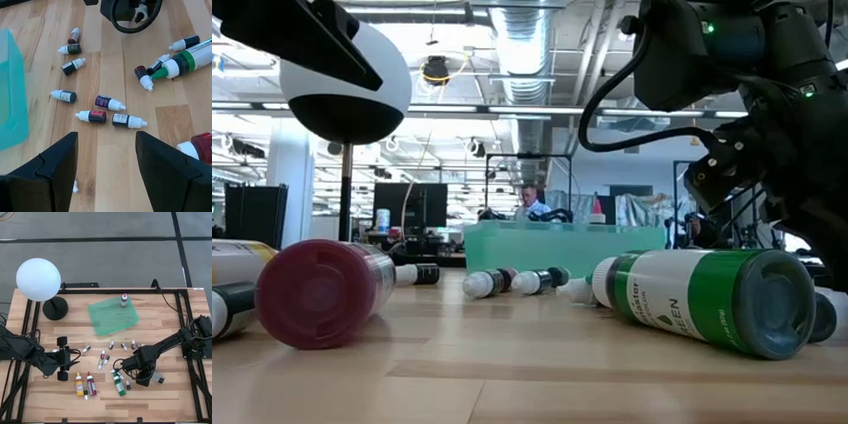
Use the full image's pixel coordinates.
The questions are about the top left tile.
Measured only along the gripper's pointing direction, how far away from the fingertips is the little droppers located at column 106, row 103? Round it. 18 centimetres
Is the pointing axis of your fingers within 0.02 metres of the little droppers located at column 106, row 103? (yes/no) No
